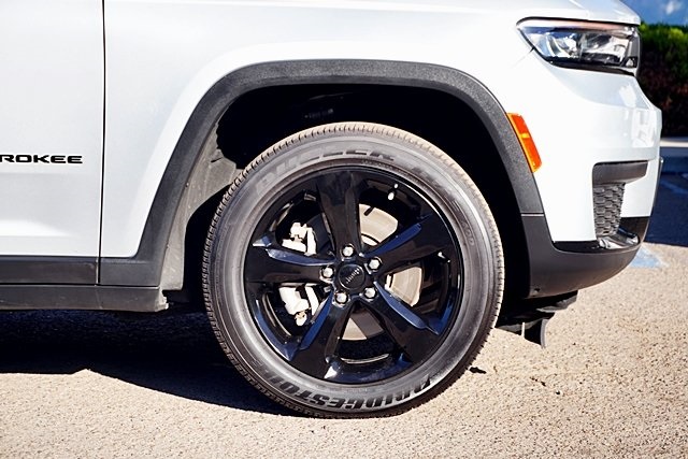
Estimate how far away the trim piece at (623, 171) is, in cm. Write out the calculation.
Edge pixels: (592, 175), (646, 171)
True size ≈ 13.8 cm
Size in the image = √((646 − 592)² + (175 − 171)²) = 54 px
Focal length ≈ 1430 px
Distance from the camera = focal length × true size ÷ size in the image = 1430 × 13.8 ÷ 54 = 365.4 cm
